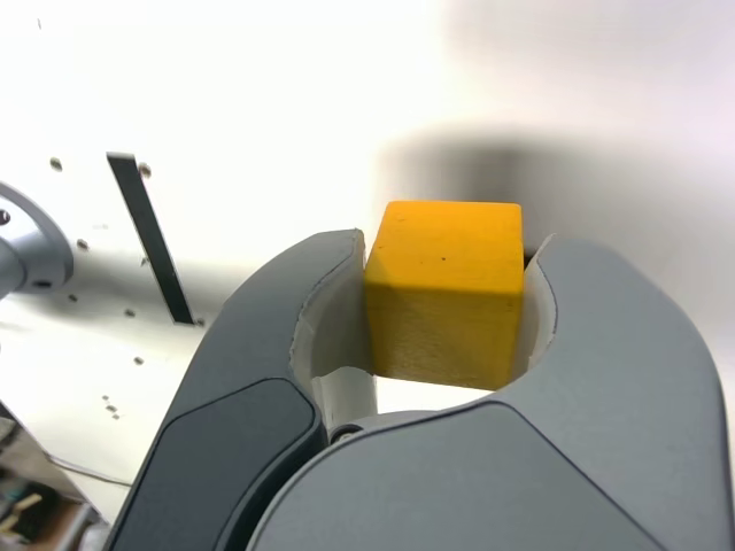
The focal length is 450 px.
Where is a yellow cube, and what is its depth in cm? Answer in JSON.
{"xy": [445, 263], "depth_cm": 10.9}
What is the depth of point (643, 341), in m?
0.069
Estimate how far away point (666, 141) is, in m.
0.212
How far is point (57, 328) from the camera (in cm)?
41.0
